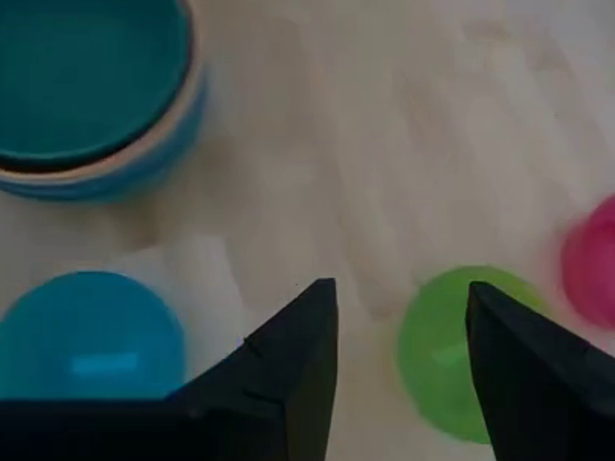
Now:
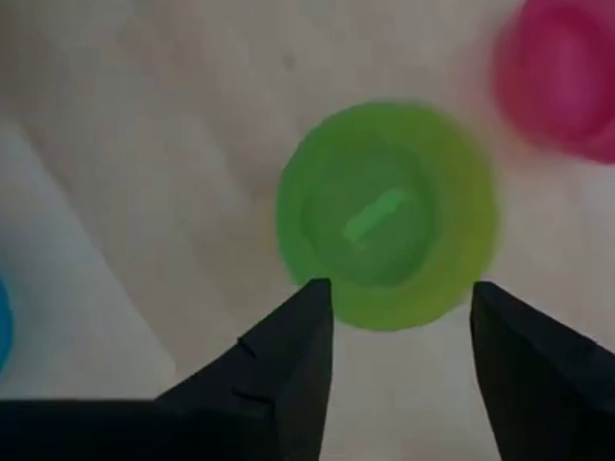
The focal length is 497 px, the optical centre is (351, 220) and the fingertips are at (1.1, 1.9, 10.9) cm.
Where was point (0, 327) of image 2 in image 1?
[170, 379]
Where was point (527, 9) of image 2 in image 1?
[589, 223]
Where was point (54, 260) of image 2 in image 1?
[219, 338]
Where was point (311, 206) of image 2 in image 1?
[413, 336]
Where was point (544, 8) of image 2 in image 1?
[602, 223]
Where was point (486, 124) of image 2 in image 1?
[552, 297]
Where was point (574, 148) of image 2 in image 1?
out of view
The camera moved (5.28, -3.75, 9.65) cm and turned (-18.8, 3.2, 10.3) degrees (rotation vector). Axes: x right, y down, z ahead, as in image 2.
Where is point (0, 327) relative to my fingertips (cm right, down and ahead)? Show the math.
Match in image 1: (170, 379)
Lens distortion: small
With the camera's turn undone = (170, 379) rotated by (18.8, -3.2, -10.3) degrees = (165, 244)
Disparity in x = 165 - 0 = 165 px
Pixels from centre = 165 - 351 = -186 px
Depth = (focal length * move right - pixels from centre * move ahead) / disparity = (497 * 5.28 - (-186) * 9.65) / 165 = (2624.16 - (-1794.9)) / 165 = 4419.06 / 165 = 26.8 cm
Right of the camera ≈ -19.2 cm
Down from the camera ≈ 5.8 cm
Offset = (right, down, depth) - fingertips = (-19.2, 5.8, 26.8) - (1.1, 1.9, 10.9) = (-20.3, 3.9, 15.9) cm
Between the fingers? no
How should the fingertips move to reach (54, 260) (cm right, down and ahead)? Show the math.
Match in image 1: (219, 338)
Lens distortion: small
With the camera's turn undone = (219, 338) rotated by (18.8, -3.2, -10.3) degrees = (202, 198)
Disparity in x = 202 - 54 = 148 px
Pixels from centre = 202 - 351 = -149 px
Depth = (focal length * move right - pixels from centre * move ahead) / disparity = (497 * 5.28 - (-149) * 9.65) / 148 = (2624.16 - (-1437.85)) / 148 = 4062.01 / 148 = 27.4 cm
Right of the camera ≈ -16.6 cm
Down from the camera ≈ 2.2 cm
Offset = (right, down, depth) - fingertips = (-16.6, 2.2, 27.4) - (1.1, 1.9, 10.9) = (-17.7, 0.3, 16.5) cm
Between the fingers? no
